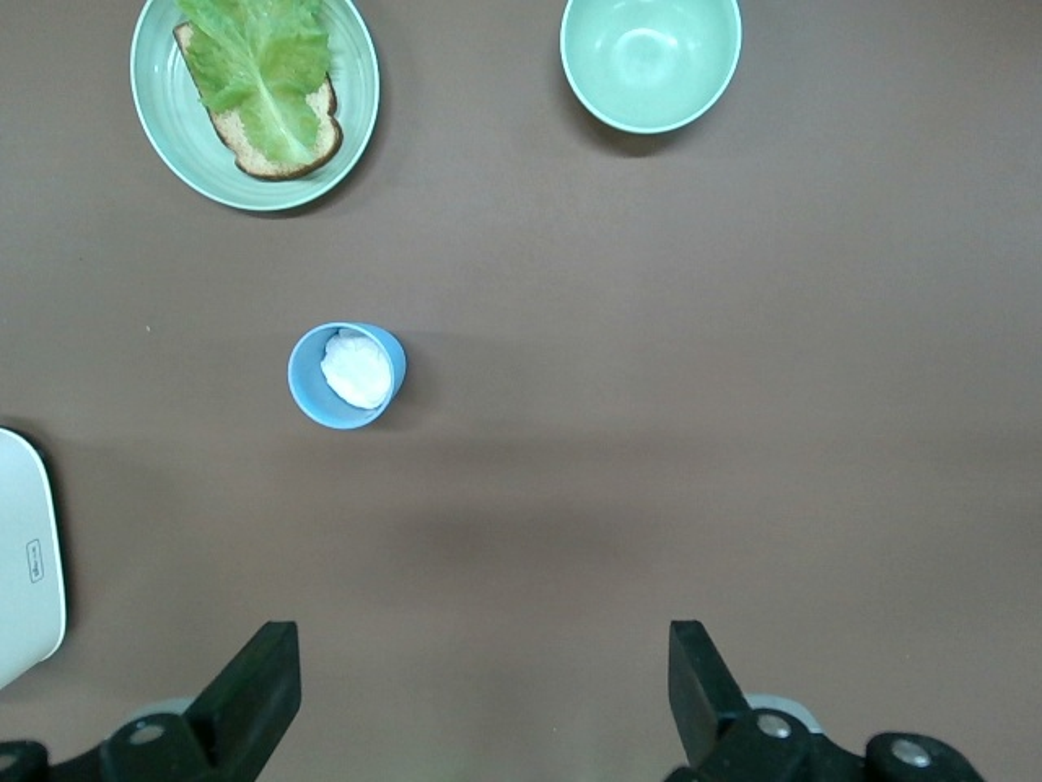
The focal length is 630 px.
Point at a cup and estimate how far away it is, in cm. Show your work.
Pixel: (323, 406)
Edges: (347, 323), (347, 429)
Size in pixels = 429 - 323 = 106 px
Actual size ≈ 9.1 cm
Distance = focal length · actual size / size in pixels = 630 · 9.1 / 106 = 54.1 cm
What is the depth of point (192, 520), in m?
0.591
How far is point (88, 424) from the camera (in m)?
0.575
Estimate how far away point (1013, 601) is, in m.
0.603
